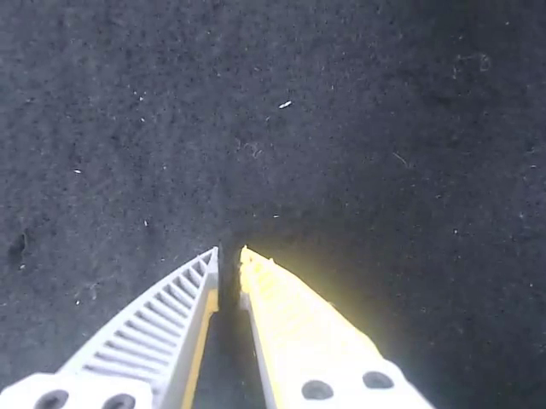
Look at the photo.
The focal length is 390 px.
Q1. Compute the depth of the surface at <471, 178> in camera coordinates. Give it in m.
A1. 0.131 m

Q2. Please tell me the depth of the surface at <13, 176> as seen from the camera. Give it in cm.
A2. 13.2 cm

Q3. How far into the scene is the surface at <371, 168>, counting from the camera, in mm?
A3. 132 mm

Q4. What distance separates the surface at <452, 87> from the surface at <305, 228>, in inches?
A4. 2.8 in

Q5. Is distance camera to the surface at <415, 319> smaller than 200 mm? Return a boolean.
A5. true

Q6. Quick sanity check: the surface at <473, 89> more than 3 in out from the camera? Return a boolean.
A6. true

